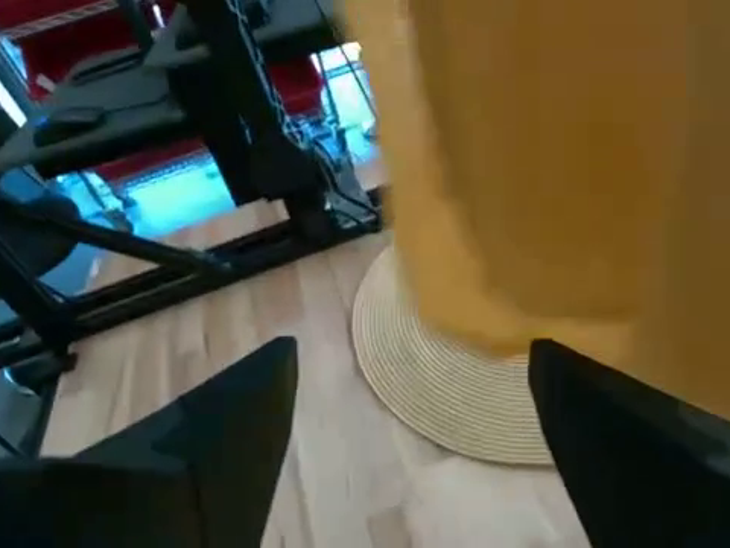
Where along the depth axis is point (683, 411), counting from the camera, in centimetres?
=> Around 7.1 centimetres.
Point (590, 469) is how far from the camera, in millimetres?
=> Around 82 millimetres.
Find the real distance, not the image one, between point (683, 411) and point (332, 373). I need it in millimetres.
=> Close to 464 millimetres.
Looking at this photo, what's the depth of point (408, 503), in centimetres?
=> 40.1 centimetres or so.
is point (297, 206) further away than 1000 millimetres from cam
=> no
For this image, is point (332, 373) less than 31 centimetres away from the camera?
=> no
